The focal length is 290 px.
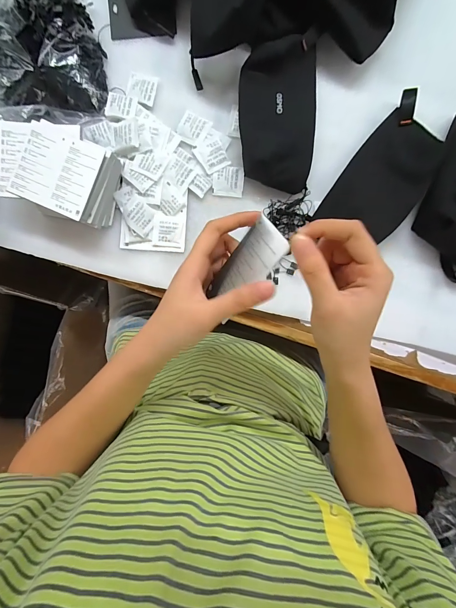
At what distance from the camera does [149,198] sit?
389 millimetres

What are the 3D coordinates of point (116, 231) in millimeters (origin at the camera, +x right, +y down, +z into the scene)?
(-157, -102, 403)

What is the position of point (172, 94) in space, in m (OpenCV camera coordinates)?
(-0.076, -0.288, 0.395)

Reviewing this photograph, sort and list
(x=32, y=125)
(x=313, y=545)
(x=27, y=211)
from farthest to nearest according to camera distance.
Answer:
(x=27, y=211) → (x=32, y=125) → (x=313, y=545)

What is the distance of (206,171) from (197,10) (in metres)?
0.18

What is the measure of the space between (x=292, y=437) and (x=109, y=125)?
465 mm

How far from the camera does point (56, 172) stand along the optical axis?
353 millimetres

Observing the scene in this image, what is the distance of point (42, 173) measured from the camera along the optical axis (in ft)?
1.16

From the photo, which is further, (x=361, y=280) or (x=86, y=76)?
(x=86, y=76)

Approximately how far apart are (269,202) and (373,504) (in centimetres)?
36.5

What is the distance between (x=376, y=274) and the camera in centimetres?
20.9

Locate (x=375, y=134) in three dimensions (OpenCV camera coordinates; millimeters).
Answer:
(190, -219, 371)

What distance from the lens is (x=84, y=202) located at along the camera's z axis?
1.156ft

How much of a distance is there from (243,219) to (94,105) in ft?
1.00

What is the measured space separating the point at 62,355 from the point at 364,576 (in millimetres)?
588

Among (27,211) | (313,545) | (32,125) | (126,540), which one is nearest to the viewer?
(126,540)

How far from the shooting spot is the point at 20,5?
0.35 meters

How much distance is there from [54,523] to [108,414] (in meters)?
0.09

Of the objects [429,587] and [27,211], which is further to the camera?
[27,211]

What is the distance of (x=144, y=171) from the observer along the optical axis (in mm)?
387

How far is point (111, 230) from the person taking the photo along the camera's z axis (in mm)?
402

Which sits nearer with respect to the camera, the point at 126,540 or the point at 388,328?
the point at 126,540

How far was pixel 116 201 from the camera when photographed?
15.54 inches
